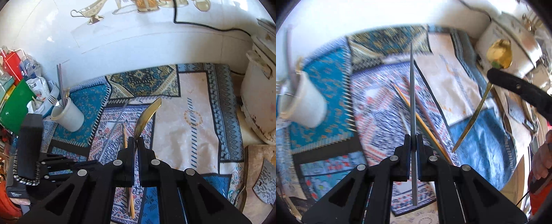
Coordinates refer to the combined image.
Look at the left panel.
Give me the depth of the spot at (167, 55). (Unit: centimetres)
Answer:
29.0
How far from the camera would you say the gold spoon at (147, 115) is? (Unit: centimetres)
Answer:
12.0
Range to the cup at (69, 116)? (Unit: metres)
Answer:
0.294
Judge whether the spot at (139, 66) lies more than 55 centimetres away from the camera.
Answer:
Nope.
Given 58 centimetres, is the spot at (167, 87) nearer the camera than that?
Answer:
Yep.
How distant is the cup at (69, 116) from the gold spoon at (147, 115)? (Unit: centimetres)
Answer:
28.1
